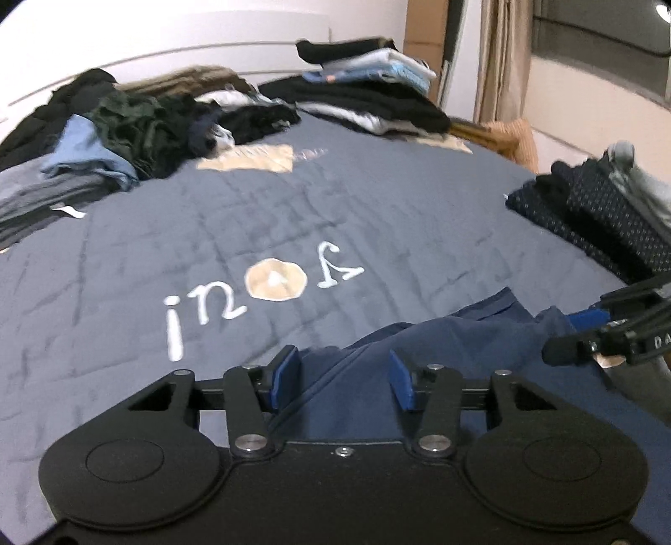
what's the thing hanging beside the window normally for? blocking light and giving privacy
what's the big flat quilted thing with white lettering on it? a bedspread
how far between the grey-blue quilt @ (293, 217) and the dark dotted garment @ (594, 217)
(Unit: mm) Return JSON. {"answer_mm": 417}
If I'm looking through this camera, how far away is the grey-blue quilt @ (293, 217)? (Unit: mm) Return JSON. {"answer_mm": 376}
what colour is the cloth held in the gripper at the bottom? It's navy blue.
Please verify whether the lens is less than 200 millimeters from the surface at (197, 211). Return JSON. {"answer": false}
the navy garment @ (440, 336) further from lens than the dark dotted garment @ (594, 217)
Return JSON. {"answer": false}
